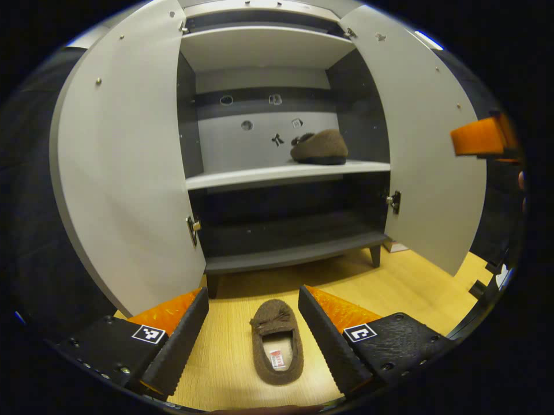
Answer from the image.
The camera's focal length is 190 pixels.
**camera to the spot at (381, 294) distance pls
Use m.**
0.362 metres.

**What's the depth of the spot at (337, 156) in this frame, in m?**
0.364 metres.

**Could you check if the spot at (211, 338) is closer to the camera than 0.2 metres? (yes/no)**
No.

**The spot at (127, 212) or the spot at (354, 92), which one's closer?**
The spot at (127, 212).

